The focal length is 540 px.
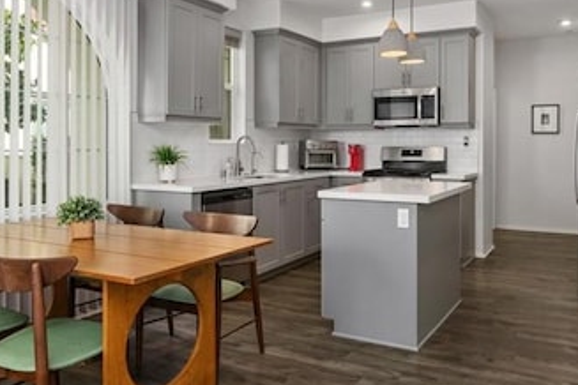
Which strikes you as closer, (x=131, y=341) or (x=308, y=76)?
(x=131, y=341)

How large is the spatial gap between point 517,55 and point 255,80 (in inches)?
154

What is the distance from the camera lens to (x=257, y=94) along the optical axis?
19.6 feet

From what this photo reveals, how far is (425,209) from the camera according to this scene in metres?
3.40

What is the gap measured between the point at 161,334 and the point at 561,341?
2.60m

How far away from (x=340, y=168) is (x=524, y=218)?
281cm

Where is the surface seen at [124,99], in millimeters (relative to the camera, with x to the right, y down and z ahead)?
(-1280, -746, 4299)

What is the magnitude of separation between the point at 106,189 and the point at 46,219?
27.7 inches

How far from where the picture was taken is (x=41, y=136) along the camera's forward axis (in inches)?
150

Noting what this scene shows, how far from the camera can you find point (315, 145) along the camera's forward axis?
257 inches

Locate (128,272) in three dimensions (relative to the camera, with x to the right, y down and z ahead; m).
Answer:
(-0.62, 0.30, 2.24)

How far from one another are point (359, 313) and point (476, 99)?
3248 millimetres

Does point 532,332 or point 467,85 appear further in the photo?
point 467,85

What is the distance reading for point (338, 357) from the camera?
3.32 metres

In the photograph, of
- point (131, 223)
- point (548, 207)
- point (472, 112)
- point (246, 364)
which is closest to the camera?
point (246, 364)

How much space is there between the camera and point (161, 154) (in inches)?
182

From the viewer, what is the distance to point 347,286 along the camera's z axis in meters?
3.62

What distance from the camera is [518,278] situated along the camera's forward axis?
4981 mm

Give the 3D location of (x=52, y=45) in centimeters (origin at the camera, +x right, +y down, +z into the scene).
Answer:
(-164, -105, 382)

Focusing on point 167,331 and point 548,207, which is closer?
point 167,331

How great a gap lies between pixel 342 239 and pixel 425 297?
0.65 metres

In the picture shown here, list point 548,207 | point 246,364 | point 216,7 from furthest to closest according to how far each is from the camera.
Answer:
point 548,207 → point 216,7 → point 246,364

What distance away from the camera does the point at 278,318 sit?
403 centimetres
